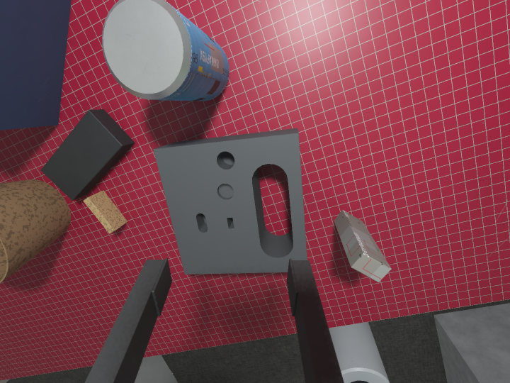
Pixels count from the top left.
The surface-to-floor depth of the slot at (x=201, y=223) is 2 cm.
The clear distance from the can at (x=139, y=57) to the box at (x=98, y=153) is 9 cm.
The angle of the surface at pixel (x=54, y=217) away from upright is 9°.
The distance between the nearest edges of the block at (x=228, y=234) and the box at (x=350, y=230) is 4 cm.
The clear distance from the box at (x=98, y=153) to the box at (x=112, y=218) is 1 cm.
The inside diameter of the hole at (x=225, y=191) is 2 cm.
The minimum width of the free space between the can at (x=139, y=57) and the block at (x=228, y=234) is 4 cm.
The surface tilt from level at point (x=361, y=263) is 1°.
